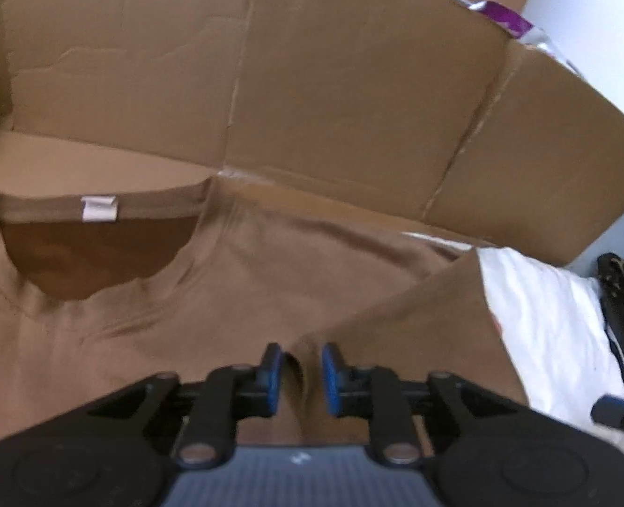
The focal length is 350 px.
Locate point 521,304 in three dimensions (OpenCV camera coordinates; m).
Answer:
(0.193, 0.045, 0.274)

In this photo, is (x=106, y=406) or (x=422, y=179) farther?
(x=422, y=179)

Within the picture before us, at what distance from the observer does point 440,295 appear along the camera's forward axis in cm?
24.7

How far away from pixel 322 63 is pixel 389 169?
0.11m

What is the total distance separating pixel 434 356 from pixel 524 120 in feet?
0.67

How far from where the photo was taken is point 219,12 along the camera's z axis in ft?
0.73

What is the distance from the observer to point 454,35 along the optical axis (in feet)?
0.69

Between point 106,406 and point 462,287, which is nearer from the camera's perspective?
point 106,406

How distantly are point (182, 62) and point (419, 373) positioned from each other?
1.001 ft

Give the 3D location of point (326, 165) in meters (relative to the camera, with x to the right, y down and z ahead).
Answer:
(0.013, -0.081, 0.312)

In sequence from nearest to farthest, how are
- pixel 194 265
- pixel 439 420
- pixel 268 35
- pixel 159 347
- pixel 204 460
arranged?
pixel 204 460
pixel 439 420
pixel 159 347
pixel 194 265
pixel 268 35

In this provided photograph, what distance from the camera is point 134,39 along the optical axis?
23.6 centimetres

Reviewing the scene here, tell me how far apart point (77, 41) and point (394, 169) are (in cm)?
33.6

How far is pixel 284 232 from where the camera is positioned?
0.800ft

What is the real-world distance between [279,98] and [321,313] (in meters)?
0.18

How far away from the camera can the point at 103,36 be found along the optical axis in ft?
0.76

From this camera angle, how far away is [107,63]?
0.25 metres

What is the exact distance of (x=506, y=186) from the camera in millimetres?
293

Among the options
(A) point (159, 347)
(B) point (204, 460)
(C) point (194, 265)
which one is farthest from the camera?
(C) point (194, 265)

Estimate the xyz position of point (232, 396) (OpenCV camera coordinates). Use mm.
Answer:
(-21, 37, 83)

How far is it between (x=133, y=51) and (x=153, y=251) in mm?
199

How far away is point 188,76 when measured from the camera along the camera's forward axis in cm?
26.3
